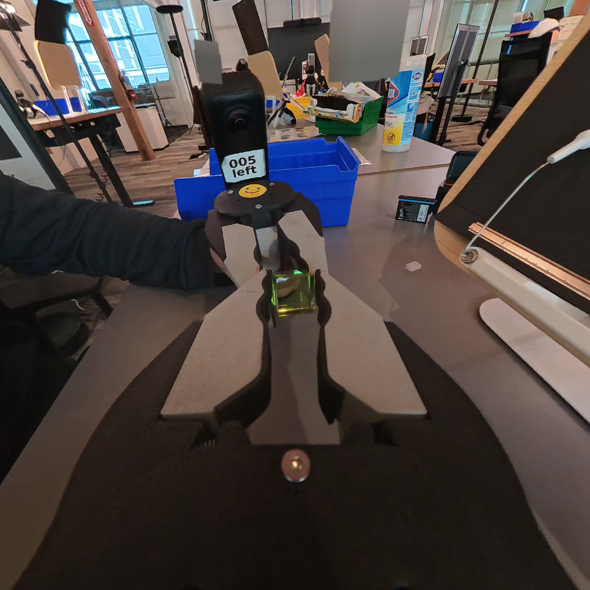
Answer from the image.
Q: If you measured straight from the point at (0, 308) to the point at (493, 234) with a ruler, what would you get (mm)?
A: That's roughly 584 mm.
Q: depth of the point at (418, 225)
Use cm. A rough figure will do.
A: Approximately 42 cm.
